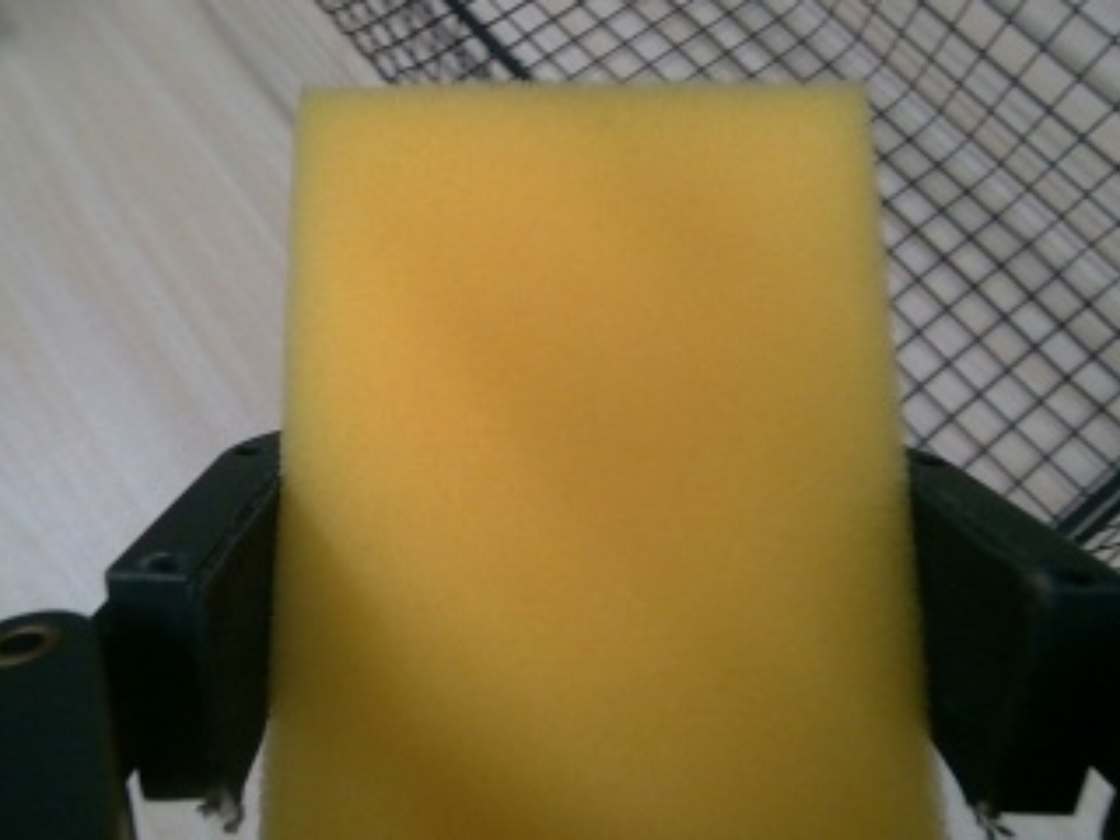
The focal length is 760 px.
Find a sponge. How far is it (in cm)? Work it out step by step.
Location: (582, 474)
Endpoints: (285, 462), (904, 462)
Apparent size = 904 - 285 = 619 px
True size: about 6.8 cm
Distance = focal length * true size / apparent size = 760 * 6.8 / 619 = 8.3 cm
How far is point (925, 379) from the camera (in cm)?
23.4
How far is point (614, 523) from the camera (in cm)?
8.1
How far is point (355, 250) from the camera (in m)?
0.087
